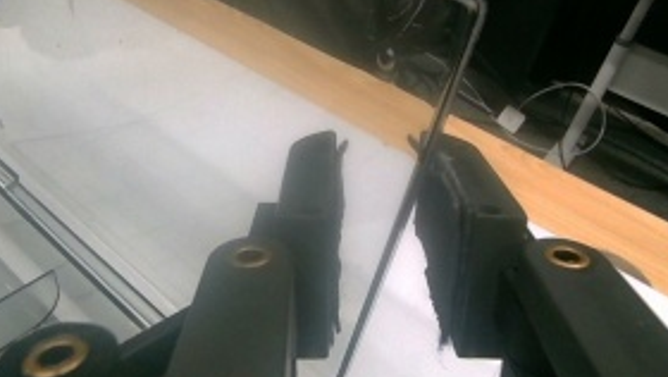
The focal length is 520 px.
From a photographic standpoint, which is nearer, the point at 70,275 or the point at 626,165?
the point at 70,275

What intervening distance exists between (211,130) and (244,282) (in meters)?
0.080

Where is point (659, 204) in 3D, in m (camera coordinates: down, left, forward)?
(0.044, -0.930, 1.469)

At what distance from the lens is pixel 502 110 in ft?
5.494

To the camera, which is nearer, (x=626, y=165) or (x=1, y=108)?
(x=1, y=108)

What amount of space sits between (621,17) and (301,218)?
1.520m

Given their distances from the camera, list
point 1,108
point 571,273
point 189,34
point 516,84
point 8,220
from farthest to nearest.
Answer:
point 516,84 > point 8,220 > point 1,108 > point 189,34 > point 571,273

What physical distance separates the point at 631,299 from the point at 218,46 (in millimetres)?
100

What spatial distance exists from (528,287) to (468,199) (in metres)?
0.016

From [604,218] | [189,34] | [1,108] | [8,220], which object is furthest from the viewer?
[604,218]

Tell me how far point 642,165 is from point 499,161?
1493 millimetres

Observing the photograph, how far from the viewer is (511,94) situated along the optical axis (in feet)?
5.260

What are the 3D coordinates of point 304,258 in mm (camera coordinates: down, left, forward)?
(10, 4, 75)

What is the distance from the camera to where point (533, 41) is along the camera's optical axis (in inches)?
58.17

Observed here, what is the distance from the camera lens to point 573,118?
153.5 cm

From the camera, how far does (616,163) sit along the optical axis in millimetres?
1598

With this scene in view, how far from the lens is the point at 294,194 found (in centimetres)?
8.1

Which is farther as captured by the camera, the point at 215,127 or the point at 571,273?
the point at 215,127

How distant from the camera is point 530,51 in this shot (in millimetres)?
1489

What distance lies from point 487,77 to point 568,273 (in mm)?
1760

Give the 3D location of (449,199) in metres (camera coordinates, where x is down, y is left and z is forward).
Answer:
(0.002, -0.018, 0.081)

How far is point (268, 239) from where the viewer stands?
73 mm

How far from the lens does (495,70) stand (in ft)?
5.458
